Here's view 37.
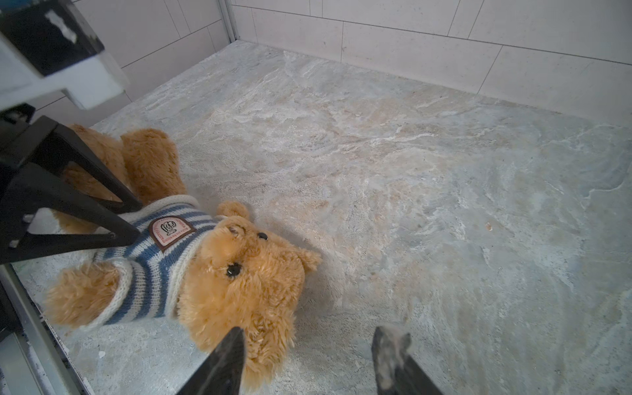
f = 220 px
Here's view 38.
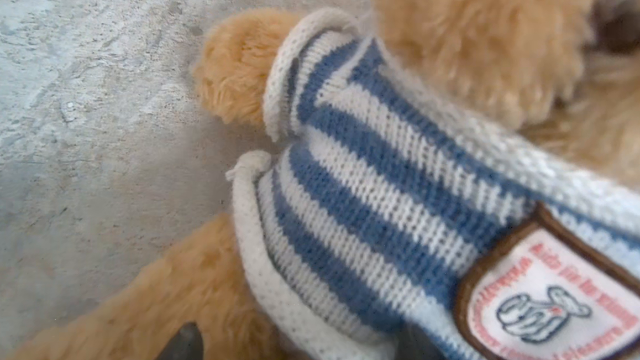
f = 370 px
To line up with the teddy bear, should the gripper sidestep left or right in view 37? Left.
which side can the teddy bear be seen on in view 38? Right.
